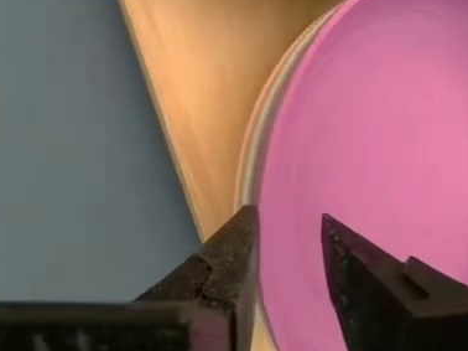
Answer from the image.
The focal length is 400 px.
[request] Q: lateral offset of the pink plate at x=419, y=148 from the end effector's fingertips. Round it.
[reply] right 8 cm
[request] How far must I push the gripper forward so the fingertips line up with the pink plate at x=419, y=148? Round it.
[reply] approximately 10 cm
